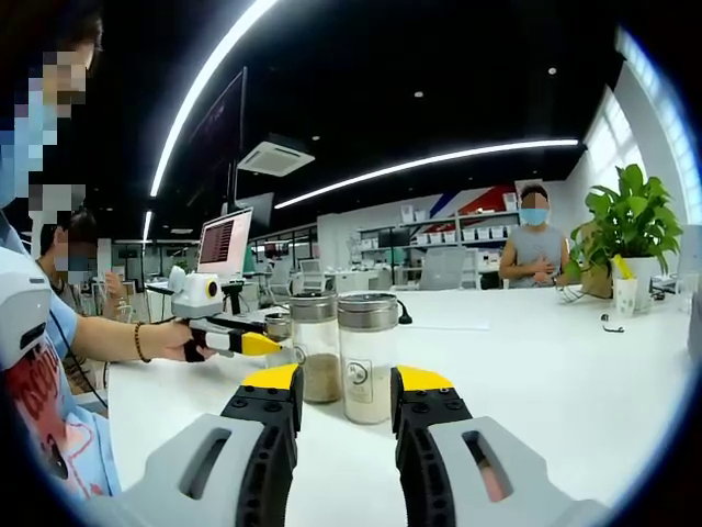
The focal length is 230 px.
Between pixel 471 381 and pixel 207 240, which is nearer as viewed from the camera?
pixel 471 381

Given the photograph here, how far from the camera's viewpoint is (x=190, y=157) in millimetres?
825

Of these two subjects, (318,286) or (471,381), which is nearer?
(471,381)

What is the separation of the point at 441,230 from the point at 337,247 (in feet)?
8.169

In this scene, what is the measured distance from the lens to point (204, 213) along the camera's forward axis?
182.35 inches

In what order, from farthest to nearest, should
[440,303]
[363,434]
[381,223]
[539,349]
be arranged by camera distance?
[381,223]
[440,303]
[539,349]
[363,434]

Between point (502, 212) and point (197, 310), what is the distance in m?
5.253

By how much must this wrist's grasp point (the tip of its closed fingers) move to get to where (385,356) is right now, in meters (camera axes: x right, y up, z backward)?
(0.020, -0.025, -0.057)

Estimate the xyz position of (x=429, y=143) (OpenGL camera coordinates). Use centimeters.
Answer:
(128.3, 191.4, -320.8)

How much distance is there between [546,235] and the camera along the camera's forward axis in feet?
3.427

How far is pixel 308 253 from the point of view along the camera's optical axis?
5308mm

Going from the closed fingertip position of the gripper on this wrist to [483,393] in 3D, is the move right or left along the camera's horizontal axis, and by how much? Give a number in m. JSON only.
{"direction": "right", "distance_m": 0.138}

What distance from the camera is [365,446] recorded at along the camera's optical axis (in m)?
0.147

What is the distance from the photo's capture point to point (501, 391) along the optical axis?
0.616 ft

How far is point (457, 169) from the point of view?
4.164m

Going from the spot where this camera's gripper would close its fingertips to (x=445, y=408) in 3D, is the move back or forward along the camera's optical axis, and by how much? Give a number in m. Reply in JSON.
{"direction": "back", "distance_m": 0.061}

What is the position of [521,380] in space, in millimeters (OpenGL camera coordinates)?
(209, -143, -195)

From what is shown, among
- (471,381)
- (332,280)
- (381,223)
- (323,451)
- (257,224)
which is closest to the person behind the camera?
(323,451)

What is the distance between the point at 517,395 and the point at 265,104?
2932mm

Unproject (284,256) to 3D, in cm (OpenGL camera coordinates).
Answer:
(-150.2, 14.3, -522.6)

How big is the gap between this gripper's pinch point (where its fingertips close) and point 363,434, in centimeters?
10.4

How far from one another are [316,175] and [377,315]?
14.588 feet

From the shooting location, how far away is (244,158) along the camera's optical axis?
2836mm

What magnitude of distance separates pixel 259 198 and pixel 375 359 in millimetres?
2112

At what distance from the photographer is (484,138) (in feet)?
9.460

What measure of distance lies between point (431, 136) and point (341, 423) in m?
3.728

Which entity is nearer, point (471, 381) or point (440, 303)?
point (471, 381)
